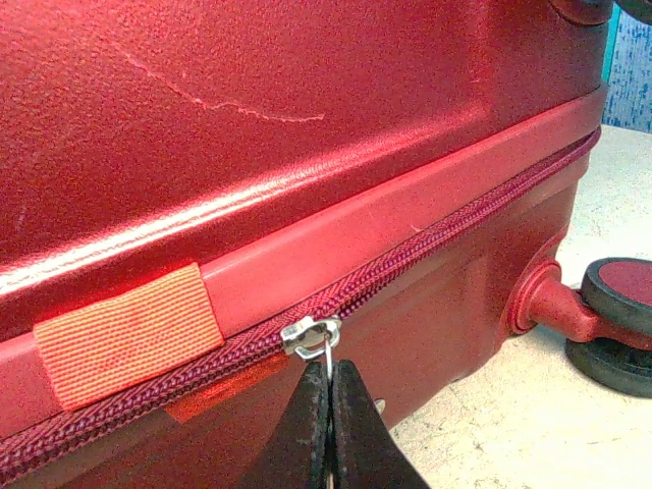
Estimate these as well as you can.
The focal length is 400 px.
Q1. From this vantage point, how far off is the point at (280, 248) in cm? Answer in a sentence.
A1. The distance from the camera to the point at (280, 248) is 10.9 centimetres.

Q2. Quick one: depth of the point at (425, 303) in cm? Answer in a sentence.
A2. The point at (425, 303) appears at a camera distance of 16.8 centimetres.

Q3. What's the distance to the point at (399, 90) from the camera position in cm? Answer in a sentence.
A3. The distance between the lens and the point at (399, 90) is 12.2 centimetres.

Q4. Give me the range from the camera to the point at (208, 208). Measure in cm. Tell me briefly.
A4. The depth at the point at (208, 208) is 10.0 centimetres.

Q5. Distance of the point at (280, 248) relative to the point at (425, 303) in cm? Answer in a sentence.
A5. The point at (425, 303) and the point at (280, 248) are 8.3 centimetres apart.

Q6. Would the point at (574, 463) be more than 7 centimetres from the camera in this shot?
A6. yes

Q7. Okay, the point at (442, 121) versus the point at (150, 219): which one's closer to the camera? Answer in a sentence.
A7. Of the point at (442, 121) and the point at (150, 219), nearest the camera position is the point at (150, 219).

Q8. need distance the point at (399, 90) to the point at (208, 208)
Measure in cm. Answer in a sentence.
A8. The estimated distance from the point at (208, 208) to the point at (399, 90) is 6.8 centimetres.

